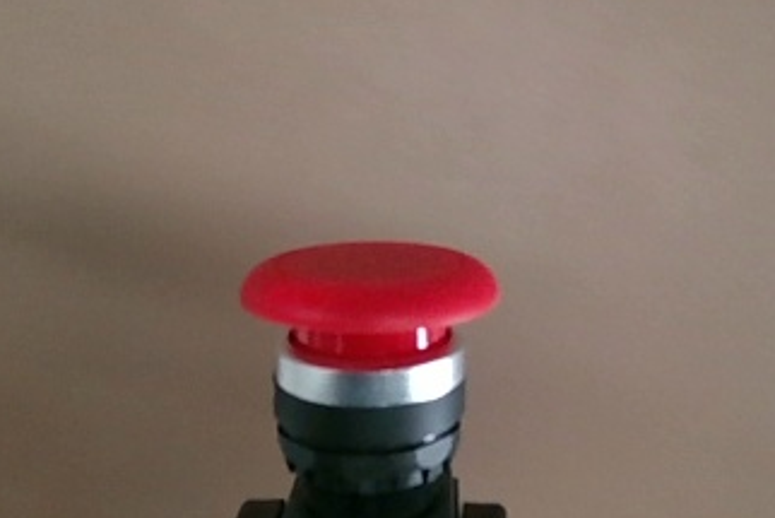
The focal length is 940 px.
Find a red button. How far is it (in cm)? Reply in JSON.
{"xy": [362, 304], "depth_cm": 13.0}
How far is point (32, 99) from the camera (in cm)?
42.9
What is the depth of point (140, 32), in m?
0.430
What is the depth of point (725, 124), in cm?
45.1
